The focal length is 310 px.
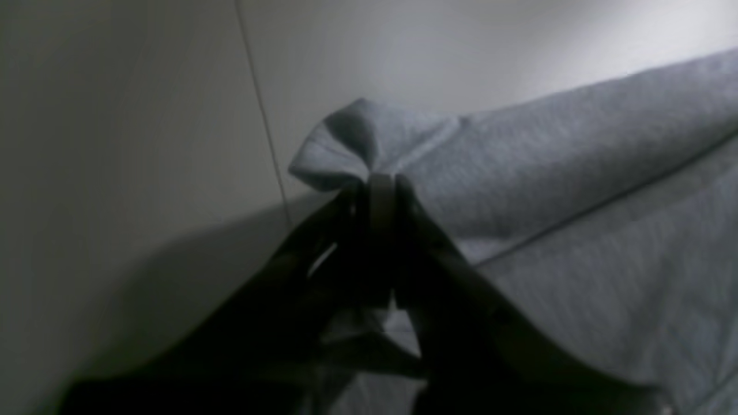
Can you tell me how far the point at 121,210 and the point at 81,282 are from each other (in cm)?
3.7

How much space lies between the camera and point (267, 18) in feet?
0.57

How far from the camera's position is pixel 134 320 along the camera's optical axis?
141mm

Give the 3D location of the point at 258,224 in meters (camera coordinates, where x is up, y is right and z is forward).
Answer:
(-0.007, -0.058, 0.156)

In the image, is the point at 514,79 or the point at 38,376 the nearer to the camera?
the point at 38,376

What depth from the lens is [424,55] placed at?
18.2 cm

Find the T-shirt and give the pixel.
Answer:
(577, 172)

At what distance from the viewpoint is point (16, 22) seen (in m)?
0.15

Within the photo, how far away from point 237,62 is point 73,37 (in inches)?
3.28

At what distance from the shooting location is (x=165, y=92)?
0.522 ft

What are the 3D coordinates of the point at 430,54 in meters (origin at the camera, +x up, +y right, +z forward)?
(0.091, 0.032, 0.183)

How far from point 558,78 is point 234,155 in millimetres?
195

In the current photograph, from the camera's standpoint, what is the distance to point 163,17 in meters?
0.17

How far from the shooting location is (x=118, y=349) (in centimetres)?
13.9

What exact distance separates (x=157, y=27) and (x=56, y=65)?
52 mm

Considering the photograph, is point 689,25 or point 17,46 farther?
point 689,25

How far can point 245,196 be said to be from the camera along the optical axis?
15.7 cm
